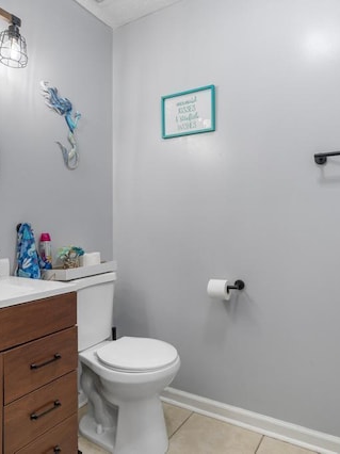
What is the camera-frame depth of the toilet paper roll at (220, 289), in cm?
171.2
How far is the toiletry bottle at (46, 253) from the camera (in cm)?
168.5
